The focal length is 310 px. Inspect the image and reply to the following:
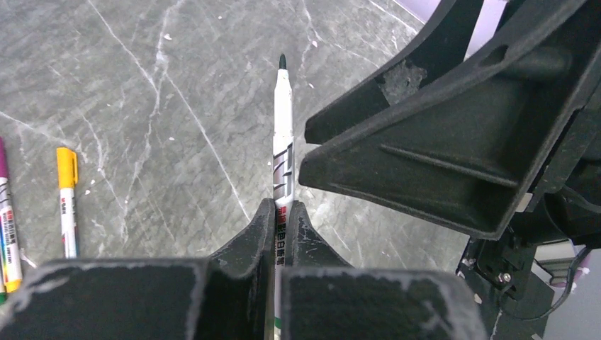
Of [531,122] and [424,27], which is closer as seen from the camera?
[531,122]

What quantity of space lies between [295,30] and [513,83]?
386 millimetres

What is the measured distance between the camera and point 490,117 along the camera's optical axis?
10.7 centimetres

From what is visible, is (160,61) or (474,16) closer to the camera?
(474,16)

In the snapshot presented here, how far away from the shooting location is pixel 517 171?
0.107 metres

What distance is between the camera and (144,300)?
0.104 ft

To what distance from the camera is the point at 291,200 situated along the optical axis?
136 millimetres

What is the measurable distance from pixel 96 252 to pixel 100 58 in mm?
217

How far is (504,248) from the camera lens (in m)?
0.372

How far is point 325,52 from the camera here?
1.430 feet

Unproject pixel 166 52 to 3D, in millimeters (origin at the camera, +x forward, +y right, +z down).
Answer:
(367, -160, -144)

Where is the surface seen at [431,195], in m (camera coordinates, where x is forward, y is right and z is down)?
(0.123, 0.053, 0.010)

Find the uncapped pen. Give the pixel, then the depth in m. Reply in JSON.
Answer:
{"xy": [283, 134], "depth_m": 0.138}

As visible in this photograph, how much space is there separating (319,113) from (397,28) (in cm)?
41.2

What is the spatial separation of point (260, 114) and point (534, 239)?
36.5 centimetres

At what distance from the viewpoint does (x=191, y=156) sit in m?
0.327

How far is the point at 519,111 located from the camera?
10.5 cm
